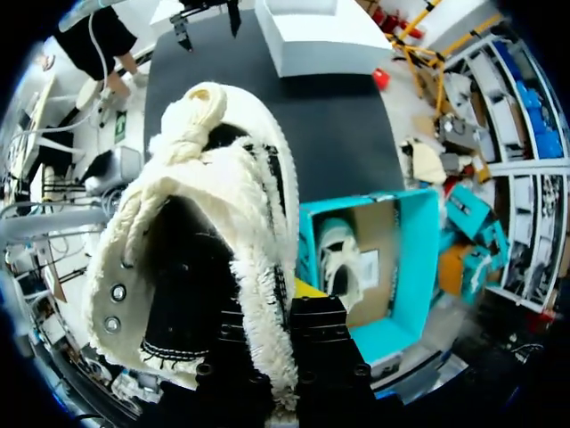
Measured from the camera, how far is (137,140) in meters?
1.04

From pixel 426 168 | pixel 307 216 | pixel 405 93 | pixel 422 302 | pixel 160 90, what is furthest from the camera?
pixel 405 93

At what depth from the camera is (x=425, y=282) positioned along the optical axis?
33.6 centimetres

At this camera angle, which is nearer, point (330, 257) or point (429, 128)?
point (330, 257)

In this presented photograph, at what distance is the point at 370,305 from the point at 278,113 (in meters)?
0.57

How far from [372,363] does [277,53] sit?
0.80m

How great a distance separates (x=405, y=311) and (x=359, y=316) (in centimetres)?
13.9

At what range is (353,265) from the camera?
0.36m

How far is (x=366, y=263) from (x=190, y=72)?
0.72 m

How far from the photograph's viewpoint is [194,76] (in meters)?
0.38

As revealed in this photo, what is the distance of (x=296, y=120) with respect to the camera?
41.8 cm

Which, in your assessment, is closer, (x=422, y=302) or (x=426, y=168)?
(x=422, y=302)

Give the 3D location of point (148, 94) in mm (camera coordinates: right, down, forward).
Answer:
(-410, -347, 370)

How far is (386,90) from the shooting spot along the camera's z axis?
1.19m

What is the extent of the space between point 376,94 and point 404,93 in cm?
132.7

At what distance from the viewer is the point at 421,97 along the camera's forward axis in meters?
1.22

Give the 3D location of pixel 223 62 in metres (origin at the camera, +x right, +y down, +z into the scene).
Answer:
(-0.175, -0.416, 0.387)

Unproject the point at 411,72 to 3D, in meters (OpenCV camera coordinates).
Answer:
(1.240, -1.361, 1.156)

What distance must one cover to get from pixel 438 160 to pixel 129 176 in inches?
83.52

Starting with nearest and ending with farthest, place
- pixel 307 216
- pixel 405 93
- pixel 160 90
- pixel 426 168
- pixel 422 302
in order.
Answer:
pixel 307 216
pixel 422 302
pixel 160 90
pixel 426 168
pixel 405 93

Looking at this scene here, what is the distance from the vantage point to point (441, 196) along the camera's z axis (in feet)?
3.70

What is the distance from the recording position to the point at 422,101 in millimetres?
1218

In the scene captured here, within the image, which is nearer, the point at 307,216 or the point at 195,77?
the point at 307,216
